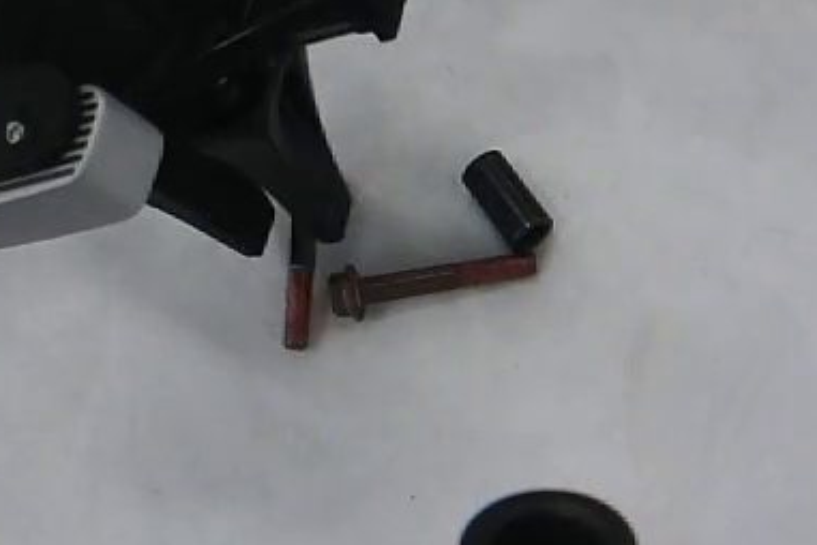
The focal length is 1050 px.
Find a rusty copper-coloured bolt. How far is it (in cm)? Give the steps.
Location: (354, 292)
Edge pixels: (331, 295), (507, 282)
Size in pixels = √((507 − 331)² + (295 − 282)²) = 176 px
True size ≈ 6.3 cm
Distance from the camera = focal length × true size / size in pixels = 1050 × 6.3 / 176 = 37.6 cm
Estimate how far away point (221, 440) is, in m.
0.38
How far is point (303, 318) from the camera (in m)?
0.38
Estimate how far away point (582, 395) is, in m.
0.37
